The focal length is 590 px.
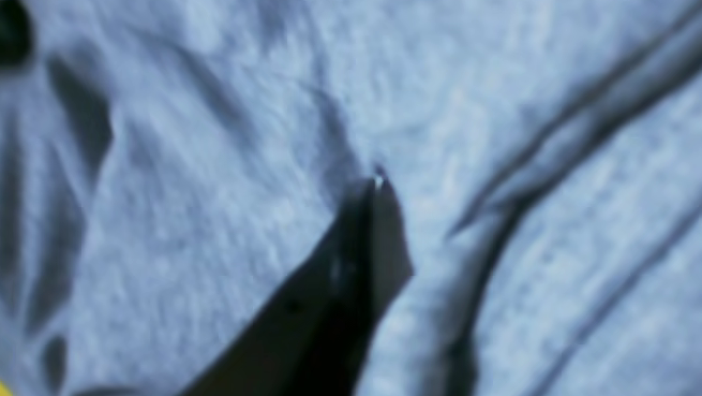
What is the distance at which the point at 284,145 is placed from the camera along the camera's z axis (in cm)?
12.2

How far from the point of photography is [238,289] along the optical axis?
0.410 ft

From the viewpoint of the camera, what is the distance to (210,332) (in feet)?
0.417

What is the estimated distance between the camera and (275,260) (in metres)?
0.121

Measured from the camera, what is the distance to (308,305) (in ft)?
0.279
